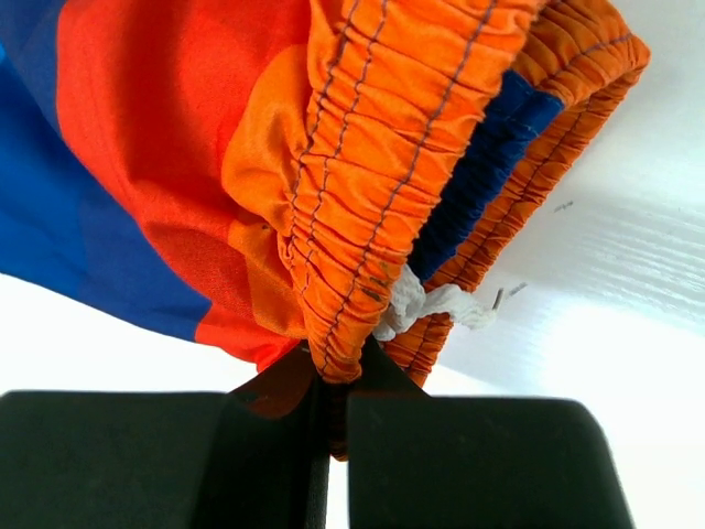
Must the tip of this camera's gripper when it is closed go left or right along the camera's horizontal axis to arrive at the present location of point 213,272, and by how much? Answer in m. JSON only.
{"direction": "left", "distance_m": 0.046}

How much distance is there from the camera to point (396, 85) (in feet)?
0.242

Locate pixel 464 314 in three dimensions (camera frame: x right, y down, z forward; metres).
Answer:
(0.035, 0.018, 0.144)

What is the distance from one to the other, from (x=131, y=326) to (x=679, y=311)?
0.946 ft

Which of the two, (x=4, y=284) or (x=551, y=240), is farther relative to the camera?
(x=4, y=284)

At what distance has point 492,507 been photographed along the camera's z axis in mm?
28

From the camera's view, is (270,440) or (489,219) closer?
(270,440)

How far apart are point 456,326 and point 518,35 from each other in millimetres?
140

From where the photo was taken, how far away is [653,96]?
136 millimetres

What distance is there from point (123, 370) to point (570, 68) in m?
0.308

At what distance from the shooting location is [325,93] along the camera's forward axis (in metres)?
0.081

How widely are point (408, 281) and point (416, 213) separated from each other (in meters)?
0.040

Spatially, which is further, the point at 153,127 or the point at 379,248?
the point at 153,127

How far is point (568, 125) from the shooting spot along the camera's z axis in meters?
0.133

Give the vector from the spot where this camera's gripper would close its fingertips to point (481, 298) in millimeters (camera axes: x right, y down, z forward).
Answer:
(57, -4, 32)

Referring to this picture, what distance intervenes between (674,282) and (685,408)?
53 mm

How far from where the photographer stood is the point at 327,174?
0.274ft

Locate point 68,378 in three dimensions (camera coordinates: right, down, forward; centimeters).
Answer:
(-22.1, 8.8, 32.0)

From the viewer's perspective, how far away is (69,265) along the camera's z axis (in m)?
0.247

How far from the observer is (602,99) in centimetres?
12.7

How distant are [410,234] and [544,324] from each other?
0.384 feet

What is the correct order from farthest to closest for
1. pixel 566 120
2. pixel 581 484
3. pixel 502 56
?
pixel 566 120
pixel 502 56
pixel 581 484

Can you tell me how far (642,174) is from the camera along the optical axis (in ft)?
0.474

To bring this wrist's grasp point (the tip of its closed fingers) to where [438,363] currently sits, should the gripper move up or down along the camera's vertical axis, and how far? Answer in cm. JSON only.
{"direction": "down", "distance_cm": 2.8}

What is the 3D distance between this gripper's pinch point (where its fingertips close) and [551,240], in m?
0.084

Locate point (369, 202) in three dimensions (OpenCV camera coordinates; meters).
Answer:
(0.002, -0.011, 0.081)

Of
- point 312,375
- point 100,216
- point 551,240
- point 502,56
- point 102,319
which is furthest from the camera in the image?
point 102,319
